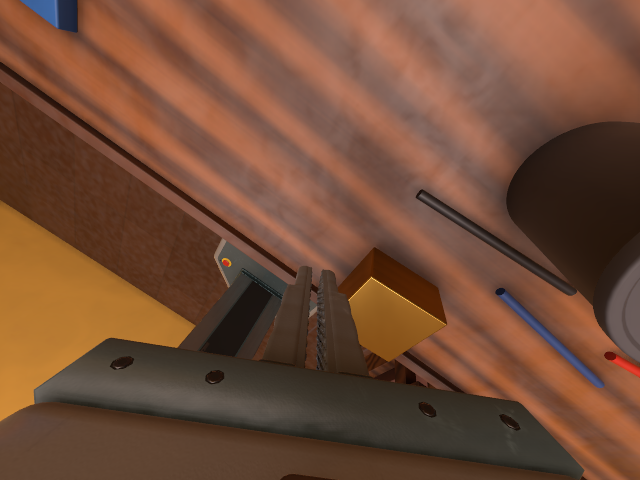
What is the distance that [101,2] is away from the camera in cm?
21.3

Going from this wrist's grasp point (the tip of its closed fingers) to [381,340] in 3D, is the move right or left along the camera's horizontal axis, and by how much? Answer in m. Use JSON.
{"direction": "right", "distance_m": 0.072}

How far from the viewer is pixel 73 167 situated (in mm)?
1396

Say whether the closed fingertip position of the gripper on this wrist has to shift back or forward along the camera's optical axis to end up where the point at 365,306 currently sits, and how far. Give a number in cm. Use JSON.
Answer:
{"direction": "forward", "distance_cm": 3.6}

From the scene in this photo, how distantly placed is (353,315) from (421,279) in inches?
3.43

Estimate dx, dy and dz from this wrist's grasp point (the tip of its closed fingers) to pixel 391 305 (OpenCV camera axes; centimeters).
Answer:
(7.5, 2.9, 2.7)

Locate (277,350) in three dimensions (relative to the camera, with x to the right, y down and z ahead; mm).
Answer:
(-17, 43, 93)

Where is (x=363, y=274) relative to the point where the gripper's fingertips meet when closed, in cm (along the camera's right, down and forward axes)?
(4.9, 0.0, 3.8)

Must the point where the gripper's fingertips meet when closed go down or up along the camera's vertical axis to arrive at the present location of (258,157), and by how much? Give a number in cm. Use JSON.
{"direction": "up", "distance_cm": 12.2}

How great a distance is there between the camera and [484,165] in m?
0.20

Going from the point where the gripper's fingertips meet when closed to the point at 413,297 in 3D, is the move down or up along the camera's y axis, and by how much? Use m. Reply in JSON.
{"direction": "down", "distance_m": 0.021}

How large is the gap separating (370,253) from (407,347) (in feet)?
0.36

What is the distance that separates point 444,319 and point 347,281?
0.11 metres

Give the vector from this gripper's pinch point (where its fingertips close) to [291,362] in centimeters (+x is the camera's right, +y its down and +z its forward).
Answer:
(-0.6, 1.0, -11.8)

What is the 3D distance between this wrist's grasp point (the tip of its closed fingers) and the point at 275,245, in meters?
0.11

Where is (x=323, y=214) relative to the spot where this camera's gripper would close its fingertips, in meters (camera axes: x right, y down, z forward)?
(0.008, -0.064, 0.058)

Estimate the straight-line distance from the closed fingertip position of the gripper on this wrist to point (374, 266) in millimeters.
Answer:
67

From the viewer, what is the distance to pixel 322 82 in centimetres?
20.1

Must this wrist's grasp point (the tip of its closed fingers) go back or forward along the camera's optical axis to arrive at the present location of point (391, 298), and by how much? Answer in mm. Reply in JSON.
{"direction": "forward", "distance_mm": 23}

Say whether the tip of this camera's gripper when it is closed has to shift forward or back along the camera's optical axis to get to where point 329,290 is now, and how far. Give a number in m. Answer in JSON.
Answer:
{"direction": "back", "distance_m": 0.046}
